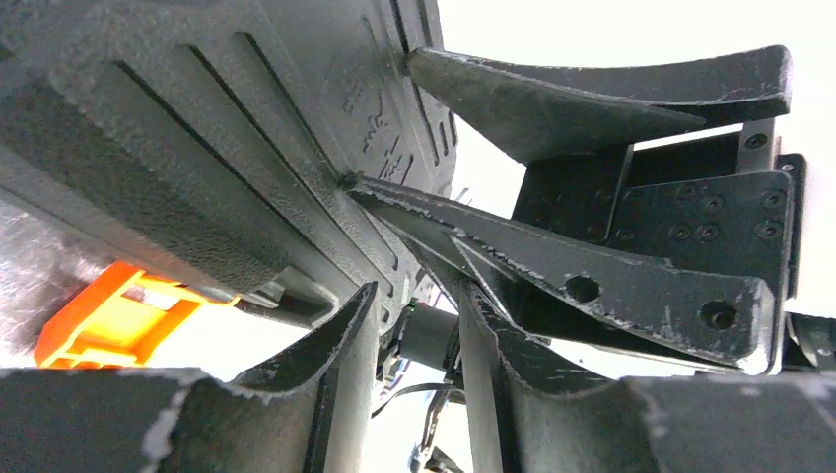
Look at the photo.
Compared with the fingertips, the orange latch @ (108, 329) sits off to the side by 10.4 centimetres to the left.
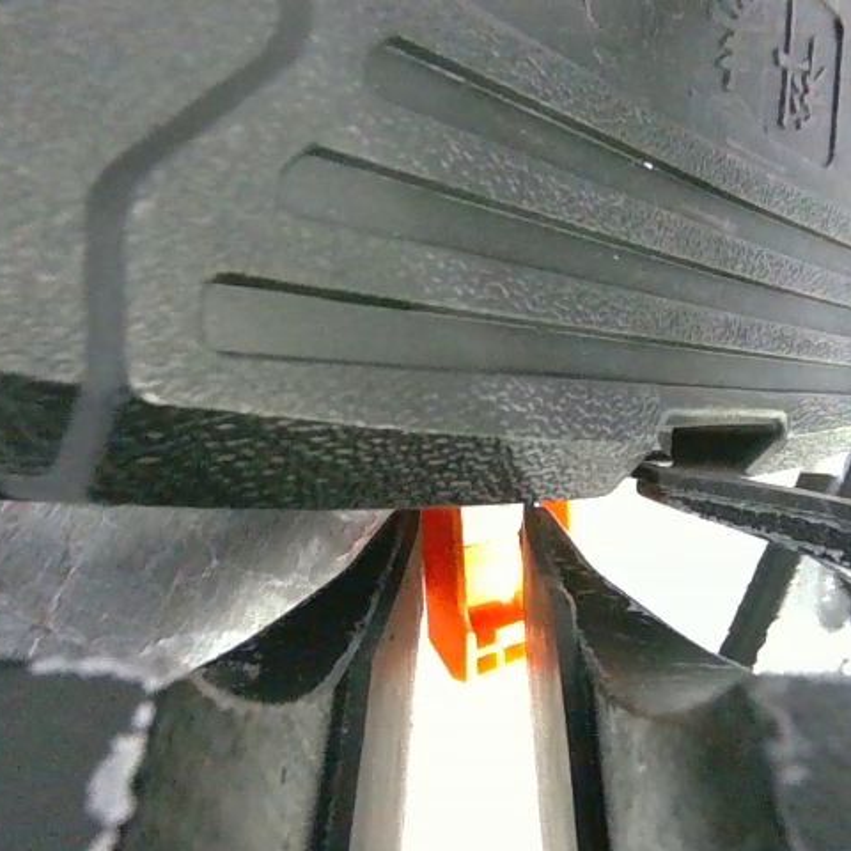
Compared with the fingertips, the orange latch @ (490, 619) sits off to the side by 0.3 centimetres to the right.
